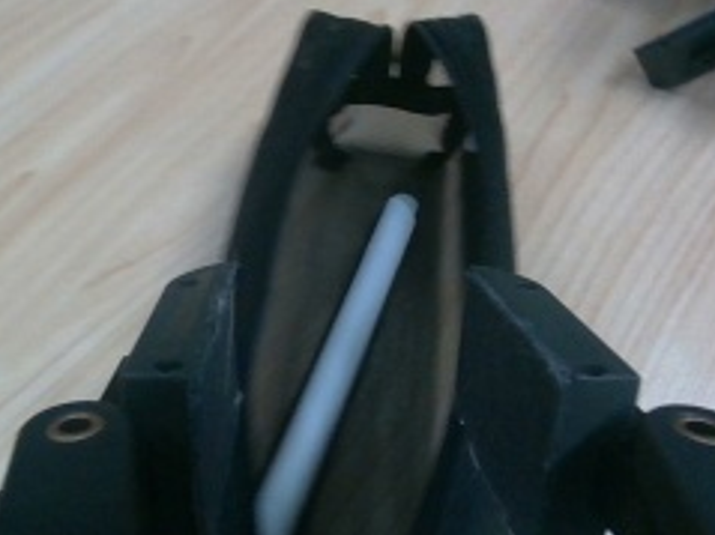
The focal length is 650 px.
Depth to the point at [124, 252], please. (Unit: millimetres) 233
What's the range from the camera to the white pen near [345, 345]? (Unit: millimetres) 213
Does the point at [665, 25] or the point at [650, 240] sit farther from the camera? point at [665, 25]
